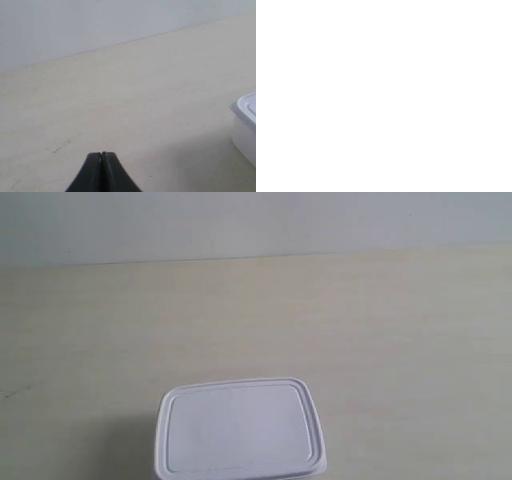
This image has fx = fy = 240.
How far to the left or right of where the gripper is pointing is the container at <245, 124>?
0.171 m right
